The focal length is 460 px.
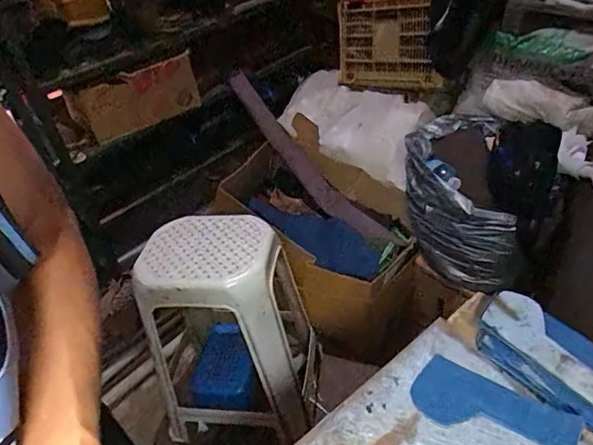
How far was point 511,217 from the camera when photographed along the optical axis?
1.159m

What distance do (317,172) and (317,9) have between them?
2.043 feet

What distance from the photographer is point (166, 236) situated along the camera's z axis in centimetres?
115.6

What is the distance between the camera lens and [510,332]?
458 mm

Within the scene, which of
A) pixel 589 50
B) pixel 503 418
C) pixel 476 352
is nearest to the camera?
pixel 503 418

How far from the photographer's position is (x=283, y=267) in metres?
1.288

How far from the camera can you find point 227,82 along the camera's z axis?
1.694 m

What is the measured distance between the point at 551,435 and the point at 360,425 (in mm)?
165

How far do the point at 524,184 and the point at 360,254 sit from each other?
0.600 meters

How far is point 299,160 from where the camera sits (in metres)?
1.747

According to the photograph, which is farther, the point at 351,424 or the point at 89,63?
the point at 89,63

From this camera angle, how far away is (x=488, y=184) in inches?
52.93

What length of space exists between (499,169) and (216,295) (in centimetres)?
87.3

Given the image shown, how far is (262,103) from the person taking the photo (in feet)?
5.625

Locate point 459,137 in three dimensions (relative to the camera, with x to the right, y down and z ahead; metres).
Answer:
(0.516, -0.270, 1.441)

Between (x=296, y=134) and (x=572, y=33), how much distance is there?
918mm

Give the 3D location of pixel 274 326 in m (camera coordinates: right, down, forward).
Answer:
(-0.052, 0.248, 1.092)

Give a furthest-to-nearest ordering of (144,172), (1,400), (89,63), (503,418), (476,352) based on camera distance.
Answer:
(144,172) → (89,63) → (476,352) → (503,418) → (1,400)

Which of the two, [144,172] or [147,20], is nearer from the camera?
[147,20]

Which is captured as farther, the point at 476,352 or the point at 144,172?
the point at 144,172

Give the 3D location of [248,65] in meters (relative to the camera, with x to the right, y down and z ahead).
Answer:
(-0.176, -0.578, 1.674)

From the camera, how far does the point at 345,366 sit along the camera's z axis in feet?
4.917

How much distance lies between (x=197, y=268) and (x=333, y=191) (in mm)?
795
